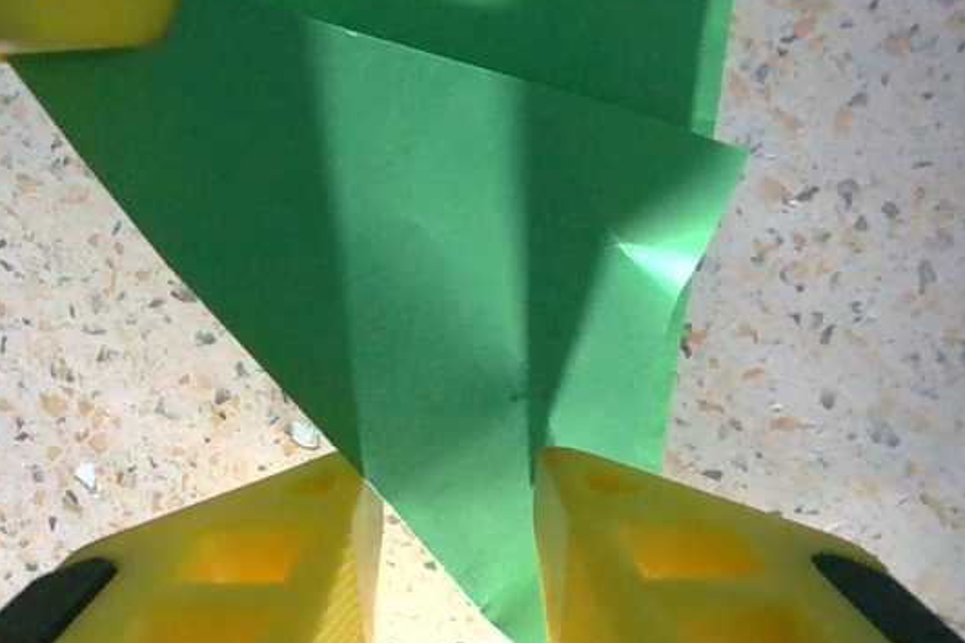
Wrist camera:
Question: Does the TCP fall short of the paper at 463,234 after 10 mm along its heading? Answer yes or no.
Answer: yes

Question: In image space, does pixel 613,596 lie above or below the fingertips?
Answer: below

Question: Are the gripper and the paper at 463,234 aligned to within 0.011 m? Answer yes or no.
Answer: no

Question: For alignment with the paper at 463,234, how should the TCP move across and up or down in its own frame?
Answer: right 1 mm, up 26 mm

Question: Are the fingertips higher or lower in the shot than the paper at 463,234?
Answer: lower

